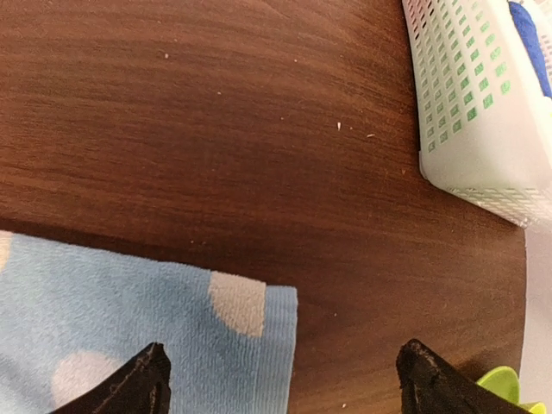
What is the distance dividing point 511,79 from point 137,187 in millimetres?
175

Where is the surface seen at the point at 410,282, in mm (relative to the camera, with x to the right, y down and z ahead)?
(80, 48, 164)

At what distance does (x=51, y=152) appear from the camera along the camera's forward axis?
0.11m

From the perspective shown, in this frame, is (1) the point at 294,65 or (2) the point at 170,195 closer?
(2) the point at 170,195

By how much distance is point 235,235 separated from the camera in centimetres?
13.2

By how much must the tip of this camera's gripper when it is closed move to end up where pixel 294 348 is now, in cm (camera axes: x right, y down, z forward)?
(0.5, 1.5, 3.8)

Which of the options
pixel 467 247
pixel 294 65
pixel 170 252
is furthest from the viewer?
pixel 467 247

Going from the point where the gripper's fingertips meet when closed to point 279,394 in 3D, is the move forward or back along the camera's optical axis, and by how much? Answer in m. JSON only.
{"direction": "forward", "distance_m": 0.028}

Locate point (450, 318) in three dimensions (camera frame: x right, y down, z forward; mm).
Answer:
(121, 80, 173)

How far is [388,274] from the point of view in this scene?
0.521 ft

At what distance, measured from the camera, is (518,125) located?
0.09 metres

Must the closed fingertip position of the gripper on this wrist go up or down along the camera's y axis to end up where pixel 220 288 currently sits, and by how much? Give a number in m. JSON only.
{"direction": "up", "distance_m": 0.019}

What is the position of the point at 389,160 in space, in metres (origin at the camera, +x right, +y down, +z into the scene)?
(0.069, -0.028, 0.177)

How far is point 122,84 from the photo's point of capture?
0.410ft

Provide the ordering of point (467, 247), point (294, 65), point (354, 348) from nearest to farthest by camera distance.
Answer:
point (354, 348) → point (294, 65) → point (467, 247)

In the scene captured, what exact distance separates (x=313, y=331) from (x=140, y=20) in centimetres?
19.8

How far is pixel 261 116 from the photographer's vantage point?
0.490 ft

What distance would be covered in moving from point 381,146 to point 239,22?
120 millimetres

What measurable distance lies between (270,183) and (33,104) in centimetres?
13.2

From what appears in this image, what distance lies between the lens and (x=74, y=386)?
87 millimetres

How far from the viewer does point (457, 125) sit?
0.14 metres

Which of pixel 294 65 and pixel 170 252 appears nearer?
pixel 170 252

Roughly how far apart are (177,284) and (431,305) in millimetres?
156

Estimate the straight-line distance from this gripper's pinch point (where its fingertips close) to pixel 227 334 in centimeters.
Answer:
3.5

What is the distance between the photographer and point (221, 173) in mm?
135

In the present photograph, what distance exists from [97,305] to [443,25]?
0.25m

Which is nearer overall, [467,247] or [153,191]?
[153,191]
